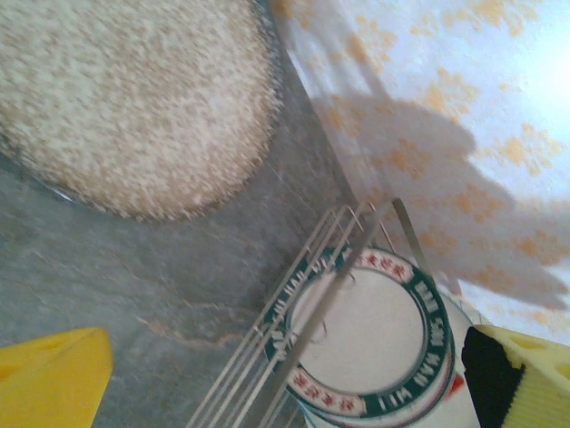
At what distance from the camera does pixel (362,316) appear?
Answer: 364 millimeters
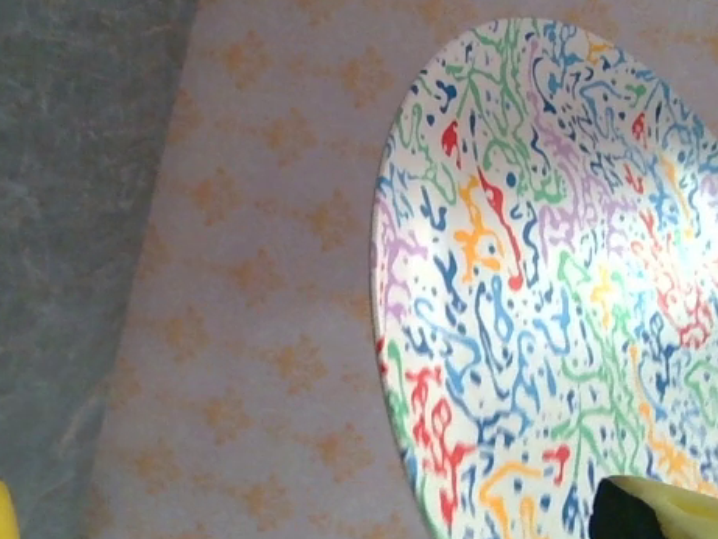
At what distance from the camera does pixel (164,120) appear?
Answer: 543 millimeters
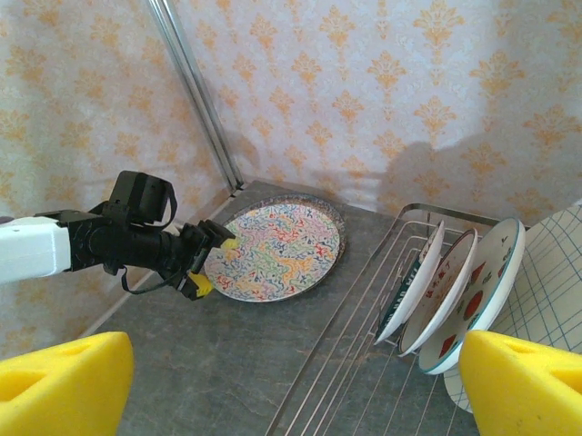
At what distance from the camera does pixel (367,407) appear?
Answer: 448 millimeters
